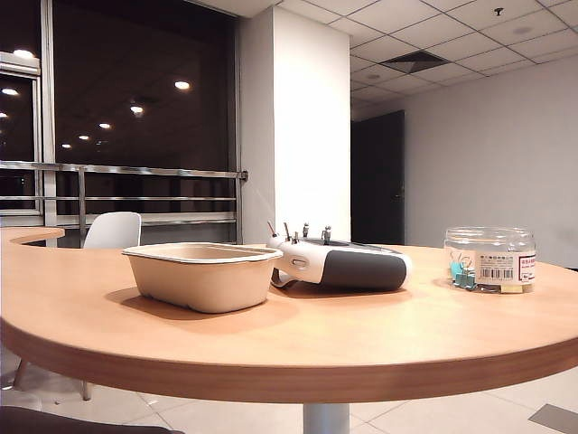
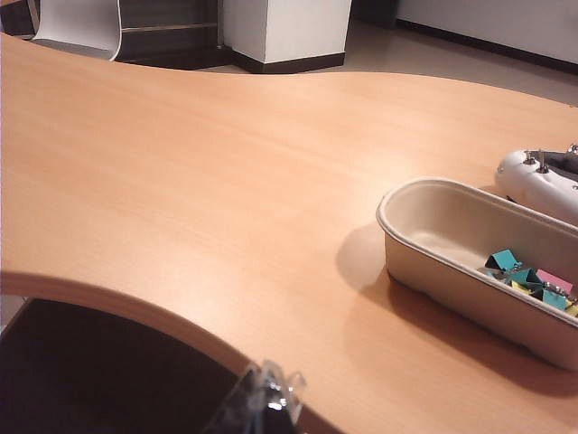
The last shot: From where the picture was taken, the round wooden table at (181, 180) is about 39.9 cm away.
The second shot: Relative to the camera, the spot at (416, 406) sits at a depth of 23.1 cm.
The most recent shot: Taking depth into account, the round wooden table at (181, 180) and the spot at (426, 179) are 22.8 cm apart.
